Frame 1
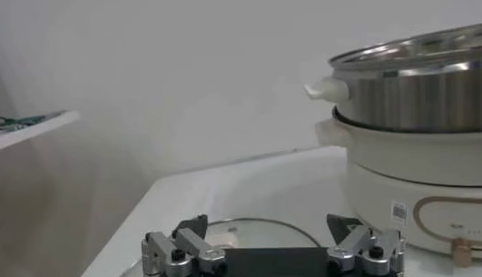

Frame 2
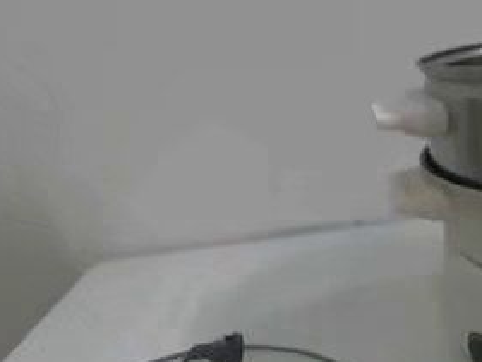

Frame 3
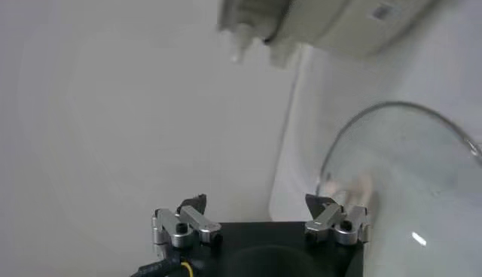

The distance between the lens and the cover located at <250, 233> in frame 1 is 44.2cm.
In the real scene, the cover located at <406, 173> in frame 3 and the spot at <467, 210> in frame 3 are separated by 6.6cm, point to point.
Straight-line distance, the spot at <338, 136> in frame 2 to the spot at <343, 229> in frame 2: 12.1cm.
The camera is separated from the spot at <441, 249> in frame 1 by 30.6cm.
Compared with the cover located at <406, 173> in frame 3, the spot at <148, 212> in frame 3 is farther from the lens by 45.7cm.
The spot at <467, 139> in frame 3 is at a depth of 20.7cm.
